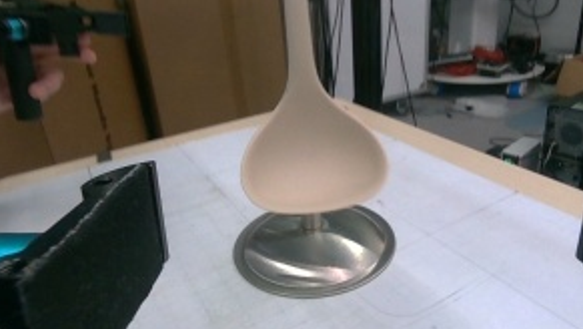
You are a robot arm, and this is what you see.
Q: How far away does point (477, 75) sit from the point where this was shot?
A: 111.2 in
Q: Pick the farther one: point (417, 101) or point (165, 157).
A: Point (417, 101)
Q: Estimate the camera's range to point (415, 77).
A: 104.1 in
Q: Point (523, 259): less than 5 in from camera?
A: No
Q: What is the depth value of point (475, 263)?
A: 13.7 in
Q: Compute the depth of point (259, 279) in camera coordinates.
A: 14.2 in
